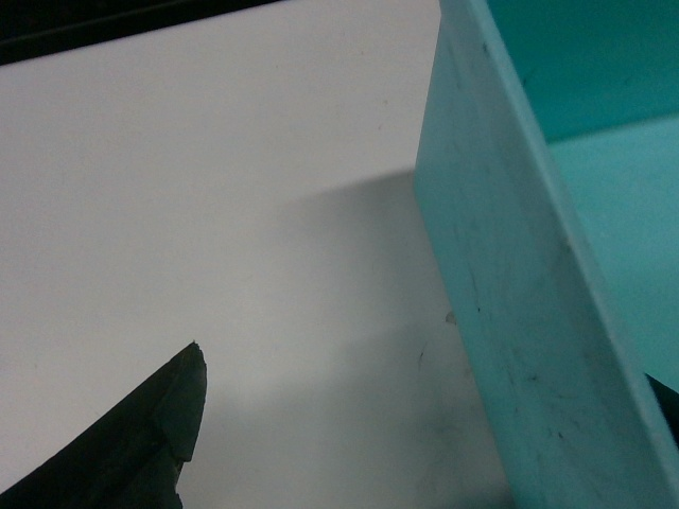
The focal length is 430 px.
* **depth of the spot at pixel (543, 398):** 9.5 centimetres
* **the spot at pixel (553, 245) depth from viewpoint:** 6.8 centimetres
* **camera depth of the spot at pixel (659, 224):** 17.7 centimetres
